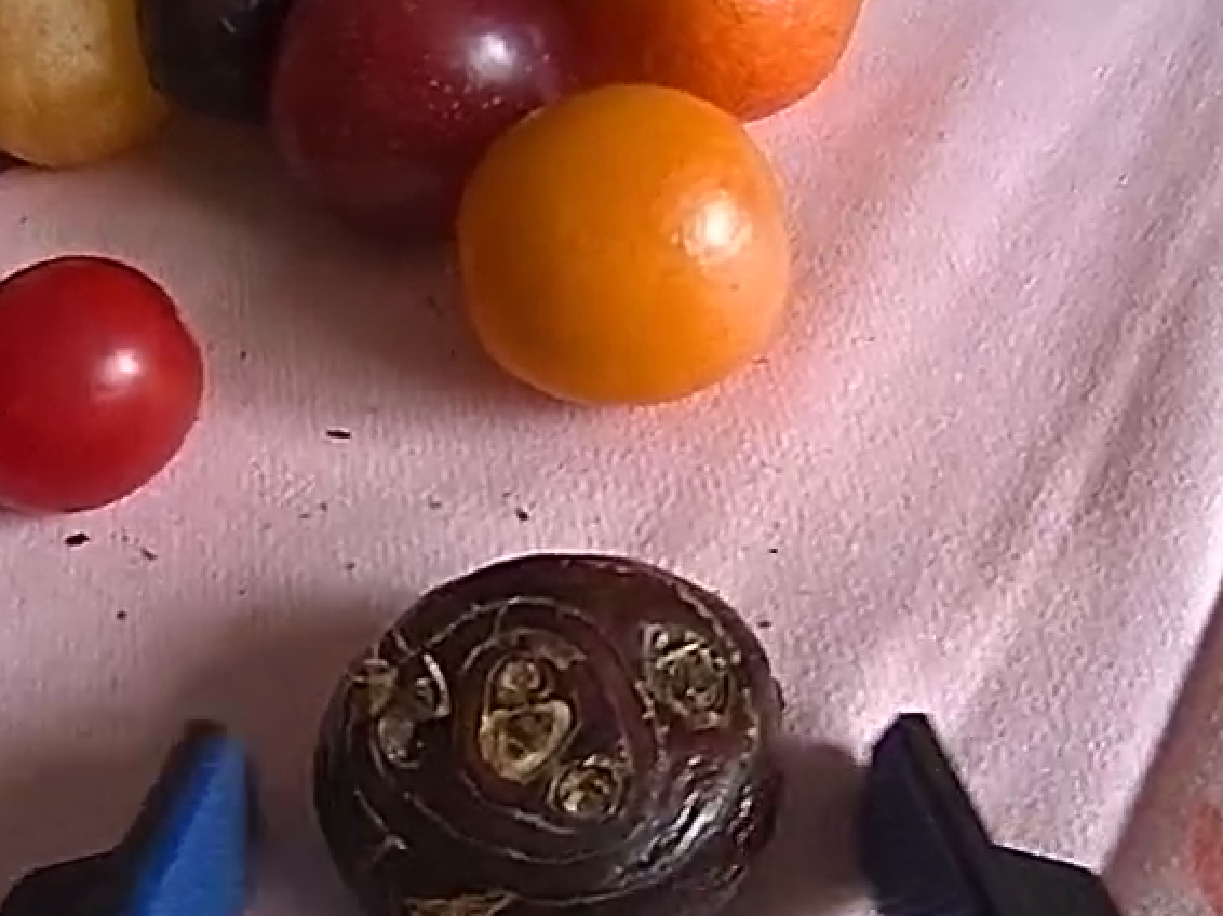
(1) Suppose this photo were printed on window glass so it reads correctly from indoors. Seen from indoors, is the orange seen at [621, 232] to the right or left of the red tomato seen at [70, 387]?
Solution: right
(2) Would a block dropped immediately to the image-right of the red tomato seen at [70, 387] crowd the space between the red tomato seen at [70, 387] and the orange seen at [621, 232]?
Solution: yes
